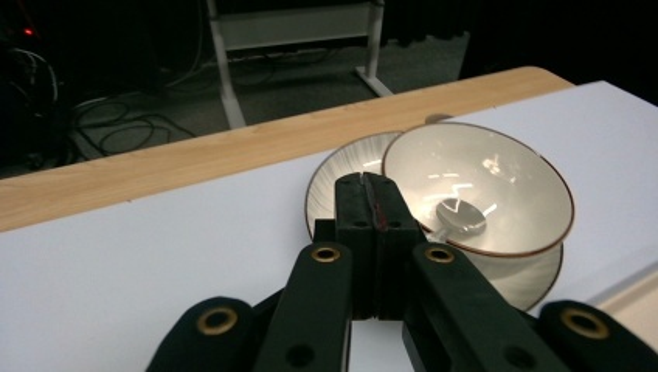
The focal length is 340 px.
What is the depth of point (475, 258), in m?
0.178
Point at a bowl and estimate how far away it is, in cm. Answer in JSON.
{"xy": [484, 191], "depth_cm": 24.5}
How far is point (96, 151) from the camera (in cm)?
136.3
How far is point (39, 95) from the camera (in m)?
1.389
